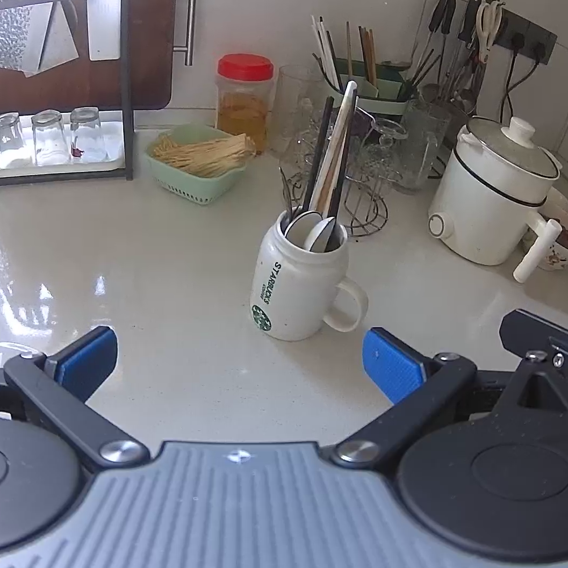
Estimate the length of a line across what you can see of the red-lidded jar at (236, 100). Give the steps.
Real size ≈ 9.3 cm
Opposite edges: (217, 99), (272, 104)
Size in the image = √((272 - 217)² + (104 - 99)²) = 55 px
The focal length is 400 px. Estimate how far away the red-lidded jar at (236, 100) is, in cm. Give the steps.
Depth = focal length · real size / size in the image = 400 · 9.3 / 55 = 67.6 cm
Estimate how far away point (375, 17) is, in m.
0.643
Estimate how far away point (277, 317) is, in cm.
40.9
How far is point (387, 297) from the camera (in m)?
0.491
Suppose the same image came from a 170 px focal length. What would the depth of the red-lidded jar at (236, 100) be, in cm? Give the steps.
Depth = focal length · real size / size in the image = 170 · 9.3 / 55 = 28.7 cm
